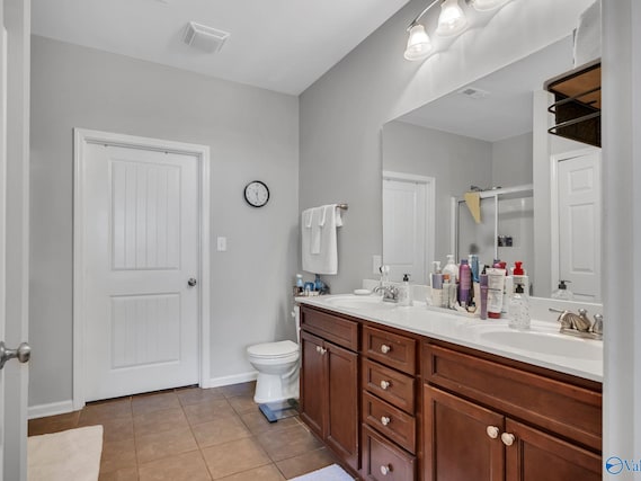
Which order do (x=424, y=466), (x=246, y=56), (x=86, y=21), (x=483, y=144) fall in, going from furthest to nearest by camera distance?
(x=246, y=56) > (x=86, y=21) > (x=483, y=144) > (x=424, y=466)

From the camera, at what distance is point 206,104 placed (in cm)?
299

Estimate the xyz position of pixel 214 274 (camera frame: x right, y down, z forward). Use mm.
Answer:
(-889, 282, 2999)

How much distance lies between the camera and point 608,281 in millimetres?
518

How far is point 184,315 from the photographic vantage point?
2944 mm

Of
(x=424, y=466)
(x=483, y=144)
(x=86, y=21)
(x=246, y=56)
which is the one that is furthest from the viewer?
(x=246, y=56)

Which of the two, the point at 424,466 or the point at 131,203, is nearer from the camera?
the point at 424,466

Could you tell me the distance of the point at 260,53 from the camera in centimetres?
269

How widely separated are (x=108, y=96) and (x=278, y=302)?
2.13 meters

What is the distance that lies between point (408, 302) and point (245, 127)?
2089mm

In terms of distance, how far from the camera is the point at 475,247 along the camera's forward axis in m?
1.81

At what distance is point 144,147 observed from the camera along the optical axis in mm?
2786

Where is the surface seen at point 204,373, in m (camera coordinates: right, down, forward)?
(-0.95, 1.09, 2.94)

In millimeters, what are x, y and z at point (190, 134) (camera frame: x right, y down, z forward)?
(-1063, -868, 2931)

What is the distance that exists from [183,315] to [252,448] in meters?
1.28

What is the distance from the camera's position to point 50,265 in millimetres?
2457

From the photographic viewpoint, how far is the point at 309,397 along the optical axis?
2.11 m

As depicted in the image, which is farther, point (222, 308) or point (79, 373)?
point (222, 308)

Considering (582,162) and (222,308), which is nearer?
(582,162)

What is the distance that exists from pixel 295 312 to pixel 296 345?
25cm

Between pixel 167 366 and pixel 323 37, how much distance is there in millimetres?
2758

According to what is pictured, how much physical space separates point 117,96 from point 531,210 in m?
2.84

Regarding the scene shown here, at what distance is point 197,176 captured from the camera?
300 centimetres
